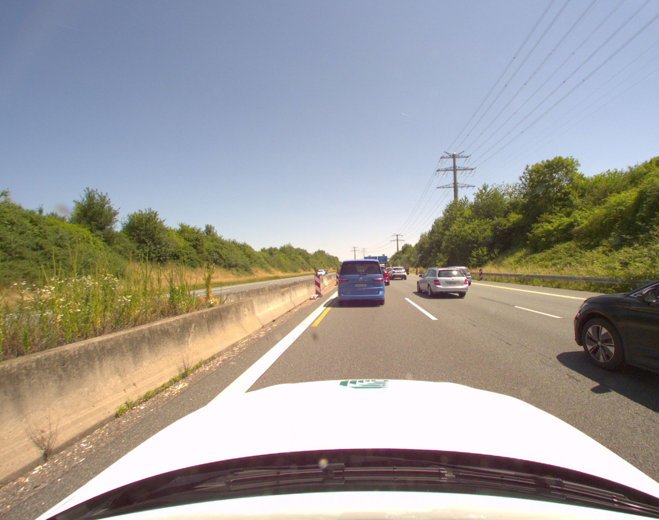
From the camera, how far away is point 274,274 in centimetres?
8098

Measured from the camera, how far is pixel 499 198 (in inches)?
1768

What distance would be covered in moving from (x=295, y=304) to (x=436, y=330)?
21.0ft

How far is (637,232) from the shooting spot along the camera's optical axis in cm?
1820

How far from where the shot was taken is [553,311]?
8.80m

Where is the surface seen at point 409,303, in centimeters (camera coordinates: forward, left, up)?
(1227, -339, -178)

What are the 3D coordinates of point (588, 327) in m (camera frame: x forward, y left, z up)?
(4.19, -3.95, -1.02)

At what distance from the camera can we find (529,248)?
31.8 metres

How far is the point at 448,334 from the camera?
633 centimetres

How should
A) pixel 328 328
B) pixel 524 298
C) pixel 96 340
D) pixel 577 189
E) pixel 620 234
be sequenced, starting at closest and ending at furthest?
pixel 96 340
pixel 328 328
pixel 524 298
pixel 620 234
pixel 577 189

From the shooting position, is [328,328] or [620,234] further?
[620,234]

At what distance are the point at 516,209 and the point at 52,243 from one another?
51.8 metres

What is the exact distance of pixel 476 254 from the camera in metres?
41.9

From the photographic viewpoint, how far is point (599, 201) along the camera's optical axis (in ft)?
88.3

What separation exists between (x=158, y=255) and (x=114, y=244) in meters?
6.04

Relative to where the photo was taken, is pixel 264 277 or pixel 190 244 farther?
pixel 264 277

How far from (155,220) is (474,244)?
44.0m

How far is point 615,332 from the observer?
3.65 metres

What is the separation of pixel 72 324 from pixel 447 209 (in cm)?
6928

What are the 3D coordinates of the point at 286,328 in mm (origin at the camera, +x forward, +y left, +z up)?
(7818, 1056, -1728)

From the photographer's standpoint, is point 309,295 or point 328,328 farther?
point 309,295

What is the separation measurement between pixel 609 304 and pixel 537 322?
382 centimetres

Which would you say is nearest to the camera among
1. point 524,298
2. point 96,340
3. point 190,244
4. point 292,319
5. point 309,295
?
point 96,340
